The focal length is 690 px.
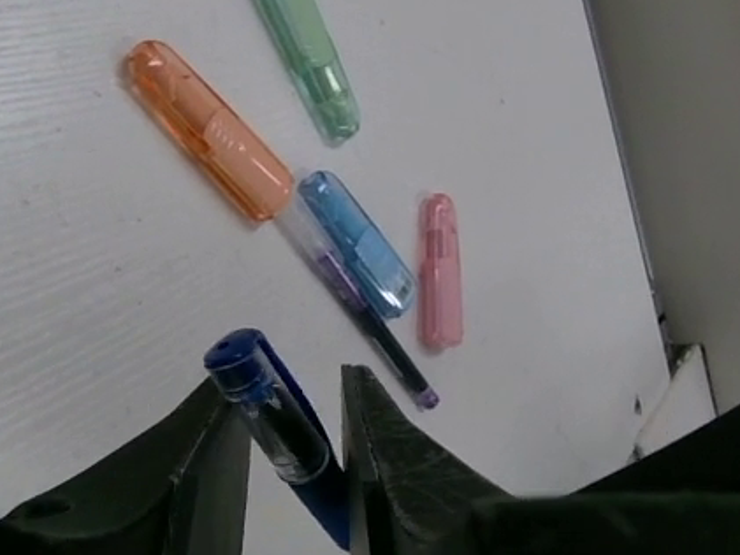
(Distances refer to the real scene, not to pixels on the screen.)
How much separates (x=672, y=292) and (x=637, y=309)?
130 mm

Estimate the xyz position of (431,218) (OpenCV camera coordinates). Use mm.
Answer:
(33, -32, 382)

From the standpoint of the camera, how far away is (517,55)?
0.489 meters

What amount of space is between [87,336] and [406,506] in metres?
0.189

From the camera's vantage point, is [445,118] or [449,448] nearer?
[449,448]

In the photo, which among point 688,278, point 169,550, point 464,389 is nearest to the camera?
point 169,550

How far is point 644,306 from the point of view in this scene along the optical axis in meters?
0.628

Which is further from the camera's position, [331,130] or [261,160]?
[331,130]

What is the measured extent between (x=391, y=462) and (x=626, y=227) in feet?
1.874

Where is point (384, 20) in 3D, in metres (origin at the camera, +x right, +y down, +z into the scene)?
(0.007, -0.139, 0.376)

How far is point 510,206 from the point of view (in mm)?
462

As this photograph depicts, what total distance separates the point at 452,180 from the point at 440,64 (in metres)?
0.069

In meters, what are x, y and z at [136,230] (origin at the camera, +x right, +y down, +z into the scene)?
(-0.086, -0.017, 0.249)

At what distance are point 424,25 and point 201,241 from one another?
212mm

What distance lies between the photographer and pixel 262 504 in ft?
0.925

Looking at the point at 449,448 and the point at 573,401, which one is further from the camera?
the point at 573,401

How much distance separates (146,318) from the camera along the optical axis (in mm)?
249

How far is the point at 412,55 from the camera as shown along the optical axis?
1.290 feet

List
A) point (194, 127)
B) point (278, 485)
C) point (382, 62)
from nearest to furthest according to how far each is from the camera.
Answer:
1. point (194, 127)
2. point (278, 485)
3. point (382, 62)

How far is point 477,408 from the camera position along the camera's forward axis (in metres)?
0.410

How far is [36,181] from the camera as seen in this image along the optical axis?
0.222m

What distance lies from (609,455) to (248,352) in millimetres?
495

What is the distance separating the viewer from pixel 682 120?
0.647m
